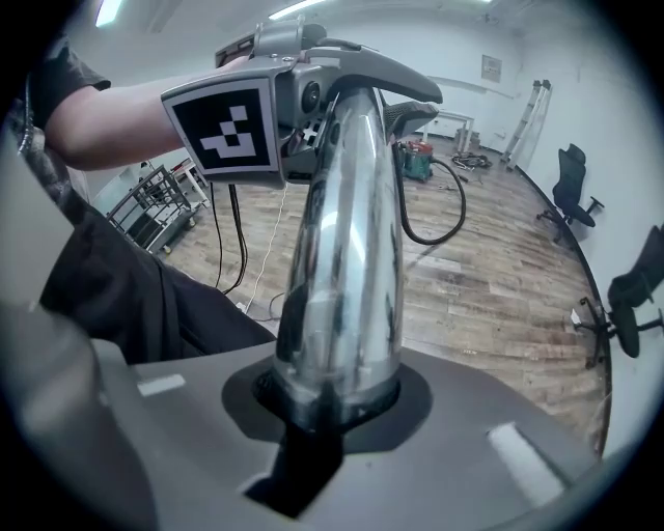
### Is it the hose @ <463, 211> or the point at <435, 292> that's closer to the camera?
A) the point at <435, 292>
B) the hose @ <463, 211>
A)

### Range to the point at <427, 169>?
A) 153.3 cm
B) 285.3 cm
A)

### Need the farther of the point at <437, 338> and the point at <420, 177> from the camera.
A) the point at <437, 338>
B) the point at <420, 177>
B)

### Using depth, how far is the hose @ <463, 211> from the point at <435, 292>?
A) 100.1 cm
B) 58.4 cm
A)

